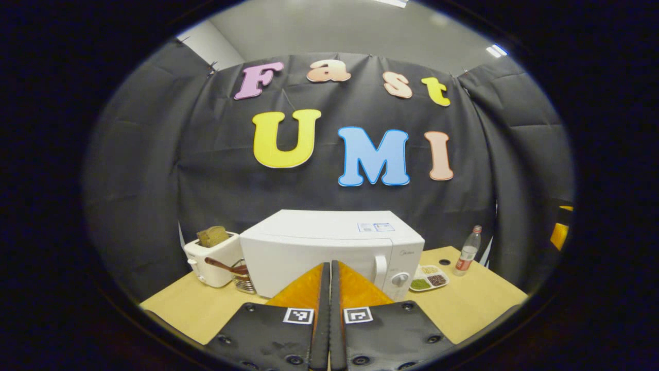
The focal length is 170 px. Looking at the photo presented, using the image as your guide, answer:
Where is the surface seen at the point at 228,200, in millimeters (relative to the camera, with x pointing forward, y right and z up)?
(730, -522, -64)

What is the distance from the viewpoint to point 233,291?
1.275 ft

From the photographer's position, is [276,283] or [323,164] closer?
[276,283]

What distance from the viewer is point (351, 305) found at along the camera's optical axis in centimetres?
7.6

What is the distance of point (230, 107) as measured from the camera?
2.366 feet

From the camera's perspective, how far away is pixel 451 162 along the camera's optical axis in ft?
2.550

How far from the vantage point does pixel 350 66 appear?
758mm

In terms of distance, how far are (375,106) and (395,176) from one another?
1.457 feet

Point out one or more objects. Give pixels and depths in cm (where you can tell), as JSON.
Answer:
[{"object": "knob", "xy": [400, 280], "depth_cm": 32.5}, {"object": "white microwave", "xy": [309, 242], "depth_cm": 33.5}, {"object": "white toaster", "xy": [211, 255], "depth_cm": 38.1}, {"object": "small dark cap", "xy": [445, 262], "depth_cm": 54.3}, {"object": "bottle", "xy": [468, 251]}, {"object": "wooden table", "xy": [479, 304]}]

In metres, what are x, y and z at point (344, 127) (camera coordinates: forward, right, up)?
(0.774, 0.072, 0.353)

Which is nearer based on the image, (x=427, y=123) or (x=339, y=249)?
(x=339, y=249)

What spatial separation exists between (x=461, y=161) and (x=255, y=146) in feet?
3.916

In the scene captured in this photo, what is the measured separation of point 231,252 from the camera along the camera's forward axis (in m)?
0.493

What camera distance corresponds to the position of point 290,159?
0.759 meters

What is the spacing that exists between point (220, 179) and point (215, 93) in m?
0.681

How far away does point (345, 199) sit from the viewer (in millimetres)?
801

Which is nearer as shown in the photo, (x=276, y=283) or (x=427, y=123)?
(x=276, y=283)

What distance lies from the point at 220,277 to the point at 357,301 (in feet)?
1.859
